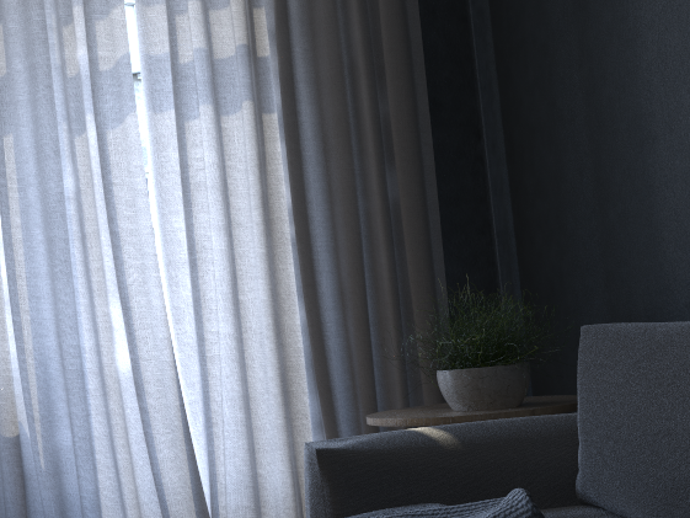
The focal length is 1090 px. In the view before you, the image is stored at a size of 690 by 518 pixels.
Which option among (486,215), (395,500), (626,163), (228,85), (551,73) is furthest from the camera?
(486,215)

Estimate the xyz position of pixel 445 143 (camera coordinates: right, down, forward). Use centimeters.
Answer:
(35, -40, 388)

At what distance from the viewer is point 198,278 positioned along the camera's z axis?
11.4ft

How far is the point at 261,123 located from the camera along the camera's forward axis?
3559mm

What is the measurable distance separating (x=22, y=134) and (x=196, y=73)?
1.97 feet

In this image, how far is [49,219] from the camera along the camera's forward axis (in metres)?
3.39

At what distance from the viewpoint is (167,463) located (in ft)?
11.0

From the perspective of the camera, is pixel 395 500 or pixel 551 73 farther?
pixel 551 73

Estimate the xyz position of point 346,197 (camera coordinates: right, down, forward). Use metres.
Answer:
(0.00, -0.20, 3.57)

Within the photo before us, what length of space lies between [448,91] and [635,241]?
4.13 feet

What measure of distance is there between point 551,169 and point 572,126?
0.68ft

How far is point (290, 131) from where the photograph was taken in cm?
357

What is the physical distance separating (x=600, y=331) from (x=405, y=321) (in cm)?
136

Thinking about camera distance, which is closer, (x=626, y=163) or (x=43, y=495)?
(x=626, y=163)

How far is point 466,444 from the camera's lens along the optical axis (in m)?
2.41

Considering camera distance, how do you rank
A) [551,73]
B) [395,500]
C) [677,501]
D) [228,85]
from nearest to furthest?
[677,501]
[395,500]
[551,73]
[228,85]

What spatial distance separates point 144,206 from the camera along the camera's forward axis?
11.4 ft

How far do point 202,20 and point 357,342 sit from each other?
1.17 metres

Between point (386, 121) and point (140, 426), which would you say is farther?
point (386, 121)

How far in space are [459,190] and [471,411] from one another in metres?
1.26

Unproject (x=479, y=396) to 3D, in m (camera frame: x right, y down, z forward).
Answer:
(0.33, 0.34, 2.76)

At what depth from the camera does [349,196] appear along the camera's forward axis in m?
3.57

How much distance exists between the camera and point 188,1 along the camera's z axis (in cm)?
359
